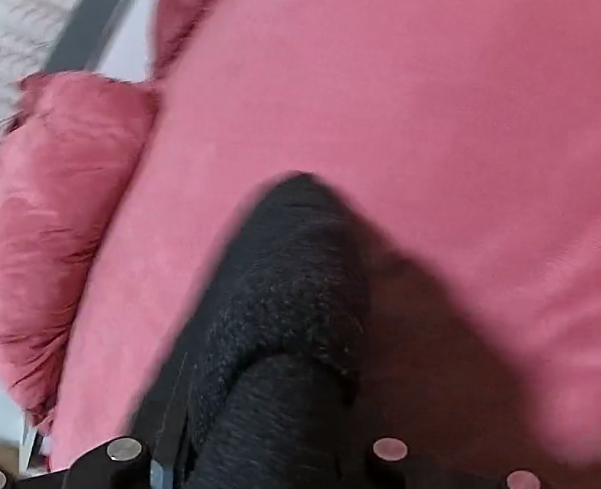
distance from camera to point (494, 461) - 14.6 centimeters
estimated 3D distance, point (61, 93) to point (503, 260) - 118.3 centimeters
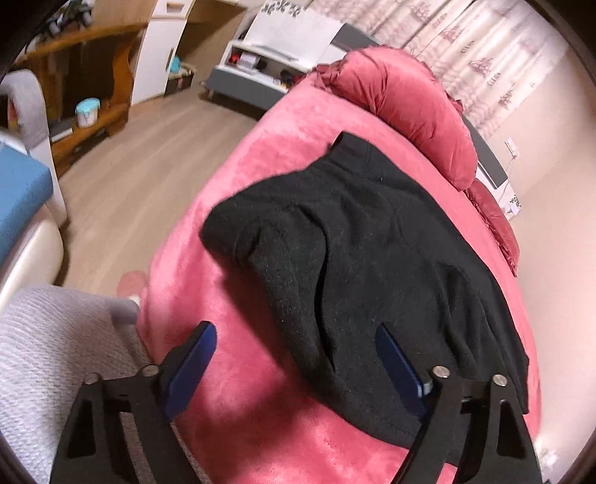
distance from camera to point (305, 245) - 16.9 centimeters
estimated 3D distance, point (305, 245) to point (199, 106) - 145.4 centimeters
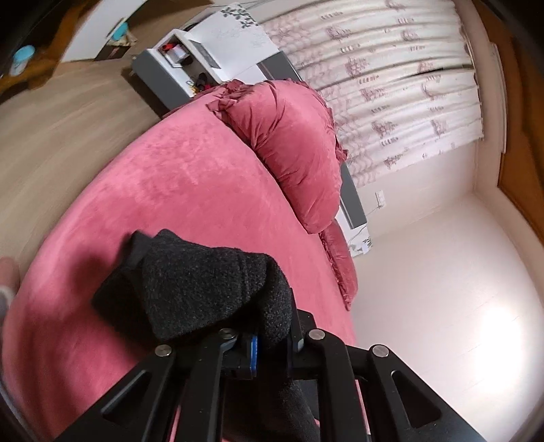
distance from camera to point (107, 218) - 21.7 centimeters
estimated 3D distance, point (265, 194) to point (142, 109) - 100.0 centimeters
